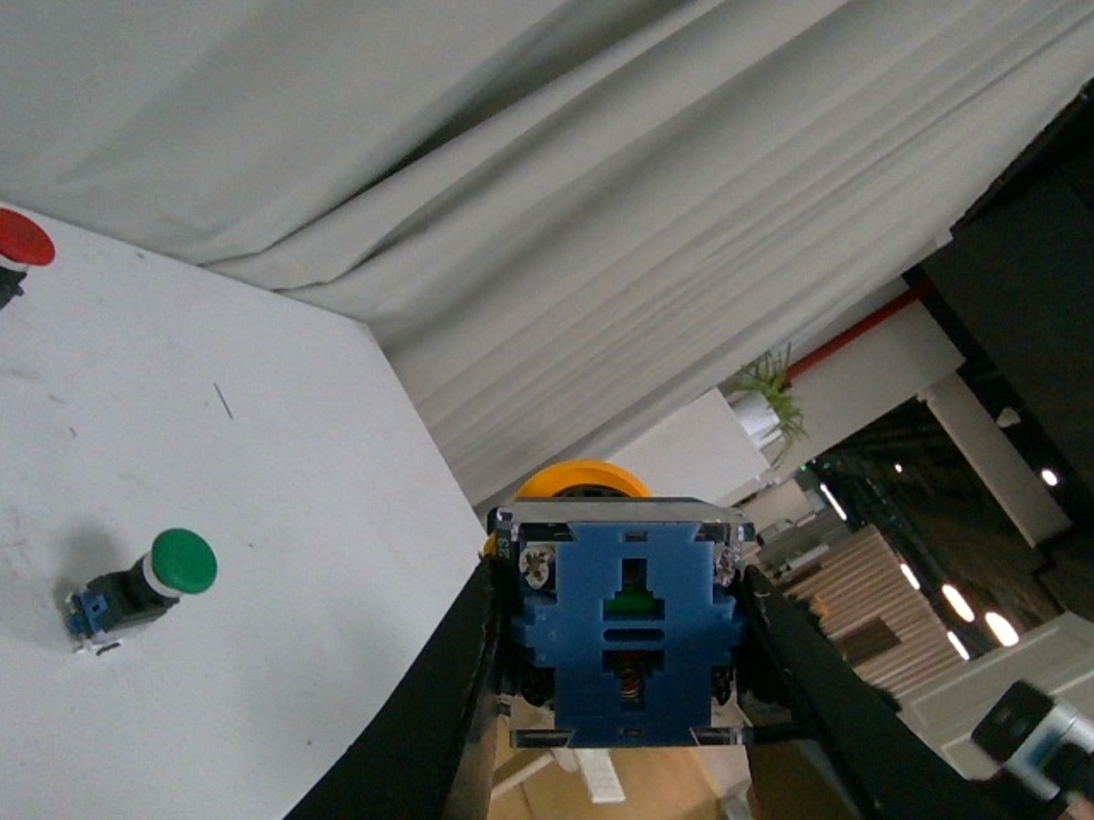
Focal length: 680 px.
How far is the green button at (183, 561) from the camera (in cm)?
34.5
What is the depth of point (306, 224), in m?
0.67
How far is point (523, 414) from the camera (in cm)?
145.7
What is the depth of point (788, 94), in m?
0.83
